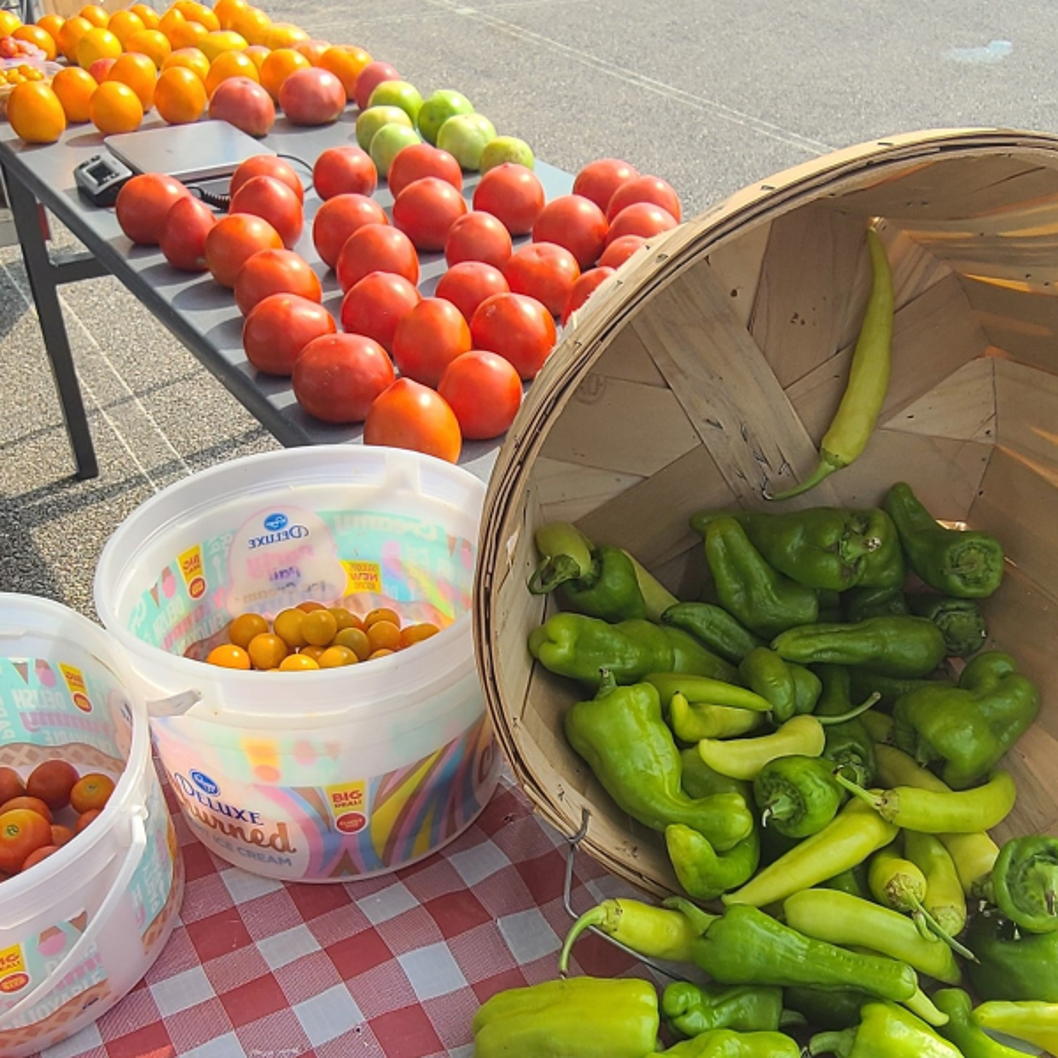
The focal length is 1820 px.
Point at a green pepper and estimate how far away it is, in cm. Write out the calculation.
Pixel: (619, 649)
Opposite edges: (529, 640), (736, 670)
Apparent span = √((736 - 529)² + (670 - 640)²) = 209 px
Actual span ≈ 12.5 cm
Depth = focal length · actual span / apparent span = 1820 · 12.5 / 209 = 108.9 cm
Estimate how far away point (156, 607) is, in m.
1.158
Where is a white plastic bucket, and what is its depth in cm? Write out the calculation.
Pixel: (325, 723)
Opposite edges: (258, 455), (367, 875)
Apparent span = √((367 - 258)² + (875 - 455)²) = 434 px
Actual span ≈ 26.2 cm
Depth = focal length · actual span / apparent span = 1820 · 26.2 / 434 = 109.9 cm
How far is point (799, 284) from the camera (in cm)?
117.0
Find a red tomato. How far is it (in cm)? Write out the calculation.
Pixel: (341, 378)
Opposite edges: (295, 394), (388, 360)
Apparent span = √((388 - 295)² + (394 - 360)²) = 99 px
Actual span ≈ 7.4 cm
Depth = focal length · actual span / apparent span = 1820 · 7.4 / 99 = 136.0 cm
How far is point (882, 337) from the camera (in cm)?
116.6
